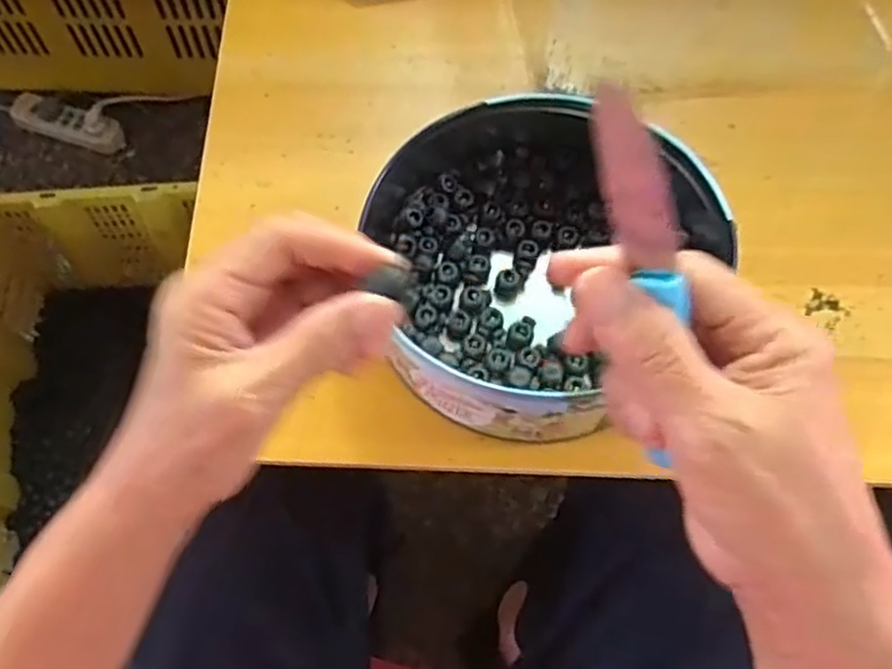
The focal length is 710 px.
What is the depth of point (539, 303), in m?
0.384
